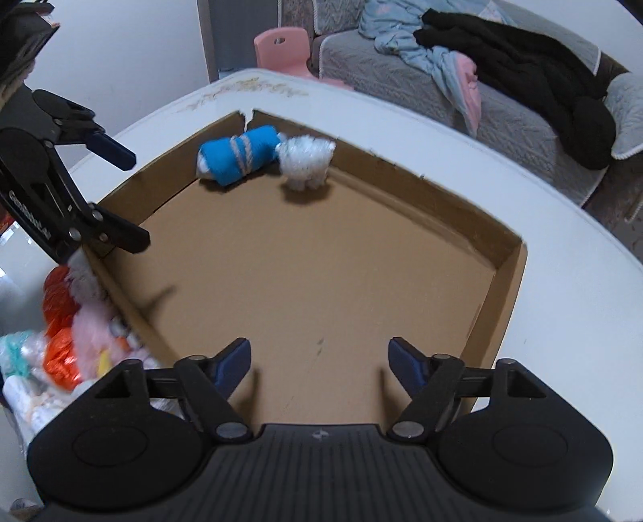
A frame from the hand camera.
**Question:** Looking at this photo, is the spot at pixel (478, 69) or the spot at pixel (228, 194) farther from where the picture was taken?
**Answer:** the spot at pixel (478, 69)

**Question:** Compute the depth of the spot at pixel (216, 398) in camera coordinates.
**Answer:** 3.0 inches

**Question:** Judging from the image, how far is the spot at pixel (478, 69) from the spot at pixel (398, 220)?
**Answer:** 35.3 inches

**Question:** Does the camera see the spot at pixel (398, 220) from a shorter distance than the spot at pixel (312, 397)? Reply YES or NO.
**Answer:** NO

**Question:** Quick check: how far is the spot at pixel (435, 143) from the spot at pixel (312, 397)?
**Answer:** 13.4 inches

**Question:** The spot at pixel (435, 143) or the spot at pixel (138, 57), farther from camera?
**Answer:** the spot at pixel (138, 57)

